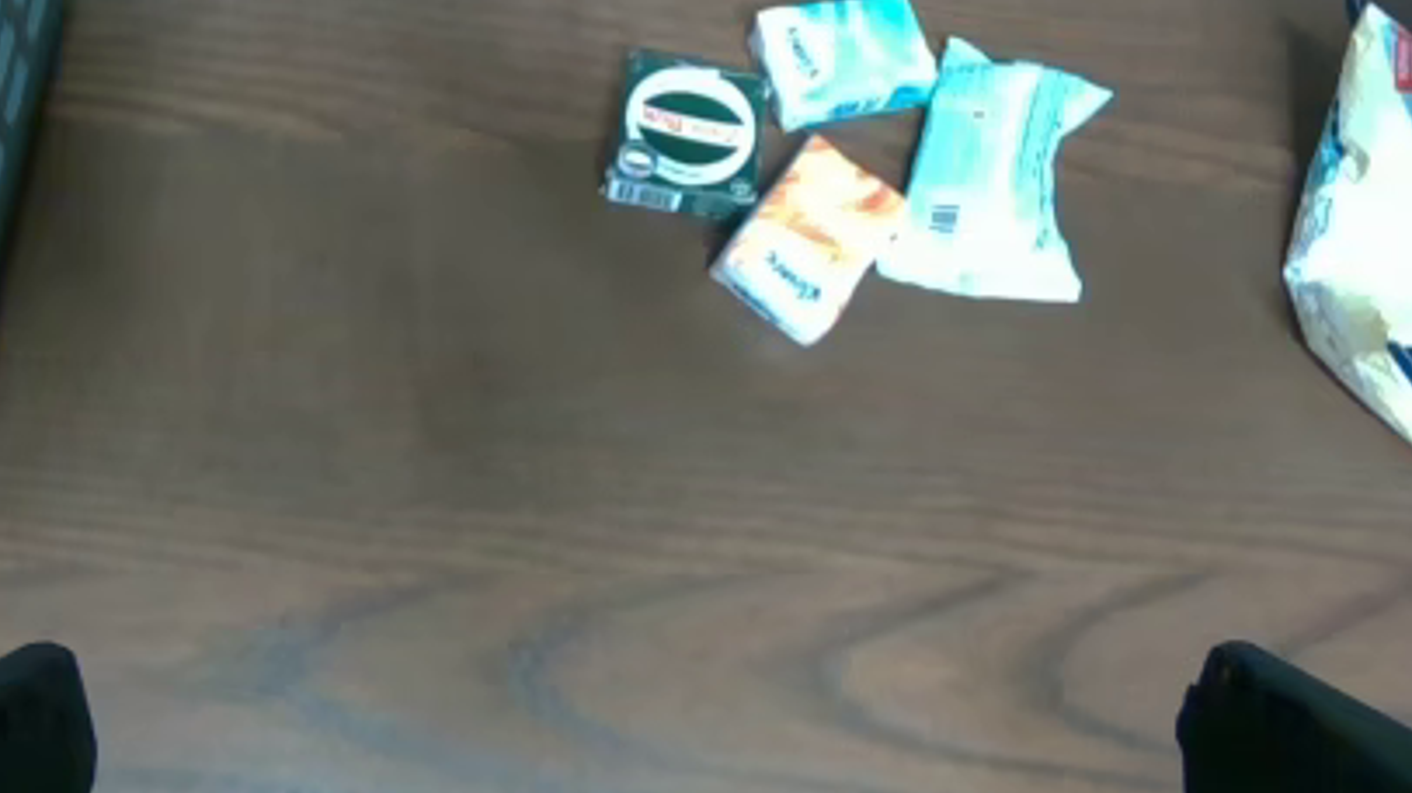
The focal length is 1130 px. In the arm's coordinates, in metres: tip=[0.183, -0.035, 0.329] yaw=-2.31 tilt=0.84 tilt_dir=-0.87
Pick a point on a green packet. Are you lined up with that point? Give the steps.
Green packet: pixel (683, 158)
Where the gripper would land if it went straight down: (484, 741)
Gap right in the image ≈ 0.069 m
Gap up in the image ≈ 0.230 m
Image right, in the arm's axes = (cos(yaw), sin(yaw)) = (cos(-2.31), sin(-2.31)) = (-0.674, -0.739)
Image up, in the arm's axes = (-sin(yaw), cos(yaw)) = (0.739, -0.674)
Move = gap right × image right + gap up × image up = 0.069 × (-0.674, -0.739) + 0.230 × (0.739, -0.674) = (0.123, -0.206) m
Goal = tip + move = (0.183, -0.035) + (0.123, -0.206) = (0.306, -0.241) m
Distance to move = √(0.123² + (-0.206)²) = 0.240 m
Lined up (within 0.02 m)? 0.240 ≥ 0.02, so no
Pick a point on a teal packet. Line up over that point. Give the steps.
Teal packet: pixel (846, 60)
Where the gripper would land if it went straight down: (484, 741)
Gap right in the image ≈ 0.140 m
Gap up in the image ≈ 0.279 m
Image right, in the arm's axes = (cos(yaw), sin(yaw)) = (cos(-2.31), sin(-2.31)) = (-0.674, -0.739)
Image up, in the arm's axes = (-sin(yaw), cos(yaw)) = (0.739, -0.674)
Move = gap right × image right + gap up × image up = 0.140 × (-0.674, -0.739) + 0.279 × (0.739, -0.674) = (0.112, -0.292) m
Goal = tip + move = (0.183, -0.035) + (0.112, -0.292) = (0.295, -0.327) m
Distance to move = √(0.112² + (-0.292)²) = 0.313 m
Lined up to begin with (within 0.02 m)? 0.313 ≥ 0.02, so no
